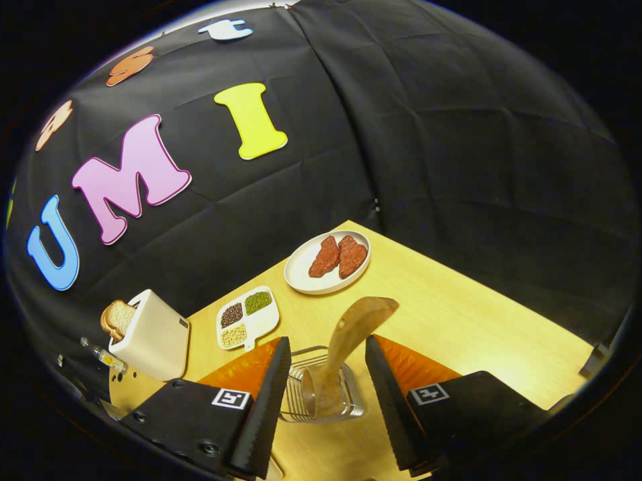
the small white tray at x=248, y=320 camera depth (inches): 15.5
the white plate at x=303, y=268 range from camera (inches): 19.1
true distance the spot at x=268, y=331 to the small white tray at x=248, y=320 (inches): 2.6
range to the spot at x=459, y=231 (inches): 25.9
camera depth of the spot at x=421, y=337 (inches): 9.6
lens-to-spot at x=301, y=171 distance (inches): 26.6
